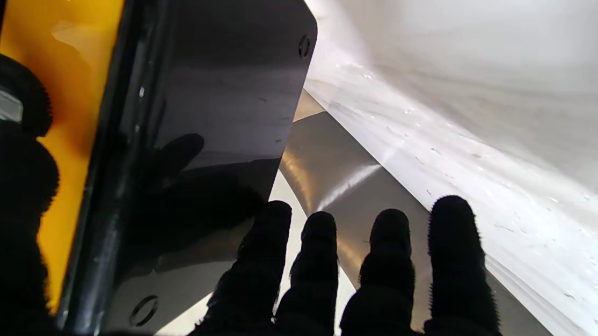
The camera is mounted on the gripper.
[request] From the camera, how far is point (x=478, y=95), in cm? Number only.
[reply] 15.8
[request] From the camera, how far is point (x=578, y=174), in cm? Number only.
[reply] 13.5
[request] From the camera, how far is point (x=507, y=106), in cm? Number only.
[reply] 14.4
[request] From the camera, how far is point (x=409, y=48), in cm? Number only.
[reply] 18.3
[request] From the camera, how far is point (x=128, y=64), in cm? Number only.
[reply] 6.3
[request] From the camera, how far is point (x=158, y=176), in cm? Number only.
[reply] 7.6
